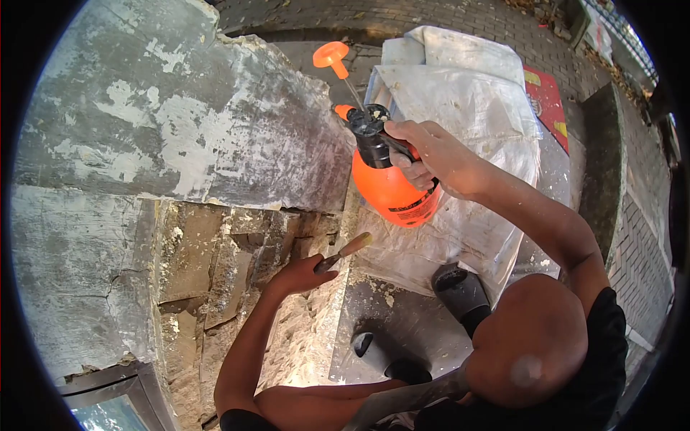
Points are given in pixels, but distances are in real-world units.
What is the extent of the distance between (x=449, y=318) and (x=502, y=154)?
0.46 m

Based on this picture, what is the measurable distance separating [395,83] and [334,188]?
31.8 centimetres

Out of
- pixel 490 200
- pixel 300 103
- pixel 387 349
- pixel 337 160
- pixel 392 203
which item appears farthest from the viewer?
pixel 387 349

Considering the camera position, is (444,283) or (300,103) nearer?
(300,103)

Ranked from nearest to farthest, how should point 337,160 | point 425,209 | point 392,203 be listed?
point 392,203, point 425,209, point 337,160

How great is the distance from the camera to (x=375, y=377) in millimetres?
544

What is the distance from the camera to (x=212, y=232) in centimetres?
25.8

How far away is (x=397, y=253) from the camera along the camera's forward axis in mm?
568

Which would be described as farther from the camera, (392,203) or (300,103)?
(392,203)

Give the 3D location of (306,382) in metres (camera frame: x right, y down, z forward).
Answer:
(-0.314, 1.237, 1.277)

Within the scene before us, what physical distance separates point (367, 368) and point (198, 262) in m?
0.57

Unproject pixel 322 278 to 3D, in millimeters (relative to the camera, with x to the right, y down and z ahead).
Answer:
(-54, 124, 430)

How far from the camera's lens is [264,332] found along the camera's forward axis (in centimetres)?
31.4

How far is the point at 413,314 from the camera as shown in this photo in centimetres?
54.9

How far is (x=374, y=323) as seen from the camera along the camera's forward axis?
0.57 meters

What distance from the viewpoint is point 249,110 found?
0.21 metres

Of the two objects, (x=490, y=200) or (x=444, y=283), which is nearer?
(x=490, y=200)

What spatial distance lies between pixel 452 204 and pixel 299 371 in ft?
4.95

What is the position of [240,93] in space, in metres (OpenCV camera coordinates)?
(-0.114, -0.128, 0.185)

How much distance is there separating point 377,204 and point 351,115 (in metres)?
0.16

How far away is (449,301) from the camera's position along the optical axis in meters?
0.48

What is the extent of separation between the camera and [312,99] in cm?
30.1

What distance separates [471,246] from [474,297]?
12.9 cm
